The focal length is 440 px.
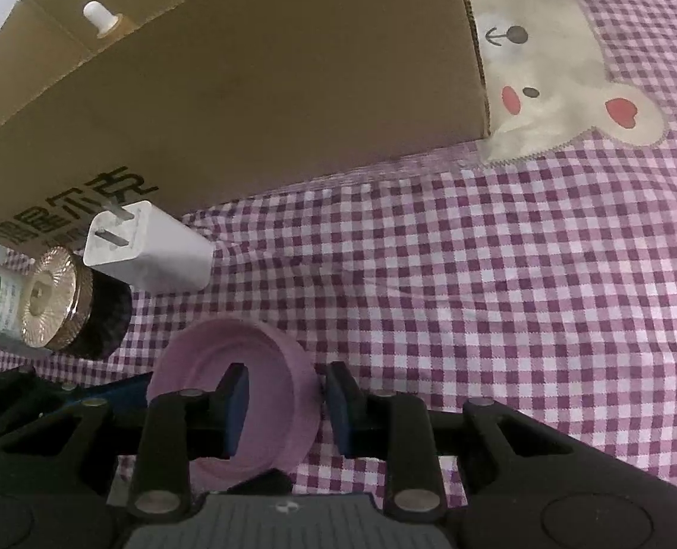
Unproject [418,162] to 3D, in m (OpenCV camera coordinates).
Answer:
(0.031, -0.042, 0.164)

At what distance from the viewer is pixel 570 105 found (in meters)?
0.150

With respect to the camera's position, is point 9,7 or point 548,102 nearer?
point 548,102

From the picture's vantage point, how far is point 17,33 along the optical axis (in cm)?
24.1

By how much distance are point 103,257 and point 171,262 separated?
28 mm

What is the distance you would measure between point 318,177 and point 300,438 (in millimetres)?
103

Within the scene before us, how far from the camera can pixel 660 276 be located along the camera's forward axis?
118mm

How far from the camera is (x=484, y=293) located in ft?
0.463

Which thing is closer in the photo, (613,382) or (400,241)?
(613,382)

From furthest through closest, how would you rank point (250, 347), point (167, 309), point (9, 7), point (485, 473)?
point (9, 7) > point (167, 309) > point (250, 347) > point (485, 473)

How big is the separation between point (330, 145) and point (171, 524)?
0.458ft

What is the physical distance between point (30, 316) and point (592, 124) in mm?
263

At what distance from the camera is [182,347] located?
14.5 centimetres

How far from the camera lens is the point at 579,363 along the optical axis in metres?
0.120

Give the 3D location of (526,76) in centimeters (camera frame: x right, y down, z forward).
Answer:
(8.0, -8.1, 16.1)

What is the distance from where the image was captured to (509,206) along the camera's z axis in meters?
0.146

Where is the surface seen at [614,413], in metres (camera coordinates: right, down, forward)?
(0.084, 0.041, 0.110)

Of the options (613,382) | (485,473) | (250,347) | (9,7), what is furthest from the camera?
(9,7)

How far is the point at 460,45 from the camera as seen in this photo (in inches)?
4.60

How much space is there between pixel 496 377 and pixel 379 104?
9.6 centimetres

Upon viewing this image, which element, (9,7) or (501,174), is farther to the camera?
(9,7)

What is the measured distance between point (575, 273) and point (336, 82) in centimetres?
9.7

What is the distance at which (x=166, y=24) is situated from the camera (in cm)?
10.2
